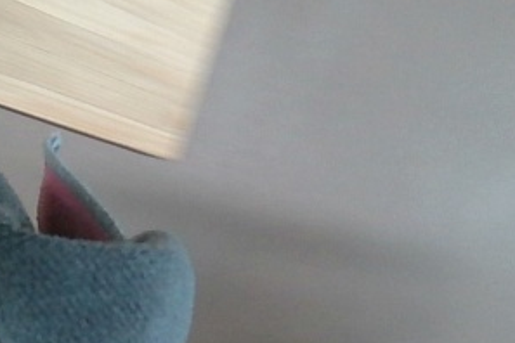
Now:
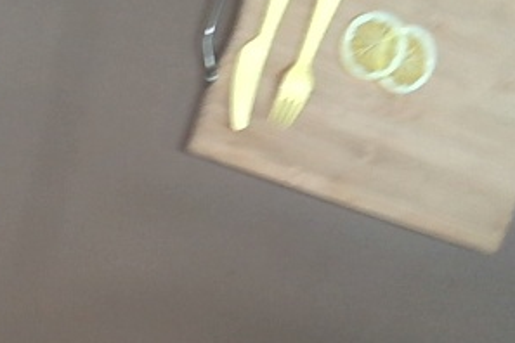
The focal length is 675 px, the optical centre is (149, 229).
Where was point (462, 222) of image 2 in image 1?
[124, 114]
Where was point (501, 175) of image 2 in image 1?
[175, 49]
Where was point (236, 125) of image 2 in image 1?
out of view
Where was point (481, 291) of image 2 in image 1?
[159, 211]
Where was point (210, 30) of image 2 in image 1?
out of view
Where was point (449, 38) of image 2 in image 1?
out of view
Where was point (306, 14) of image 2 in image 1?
out of view
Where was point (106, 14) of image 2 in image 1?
out of view
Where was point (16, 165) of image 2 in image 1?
out of view
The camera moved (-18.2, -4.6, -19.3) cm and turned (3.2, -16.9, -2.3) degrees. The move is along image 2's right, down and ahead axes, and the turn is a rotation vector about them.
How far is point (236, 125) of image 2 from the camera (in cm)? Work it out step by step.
Match in image 1: out of view, so can't triangulate
Depth by eye ~ 59.8 cm
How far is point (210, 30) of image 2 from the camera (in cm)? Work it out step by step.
Match in image 1: out of view, so can't triangulate
Depth by eye ~ 58.8 cm
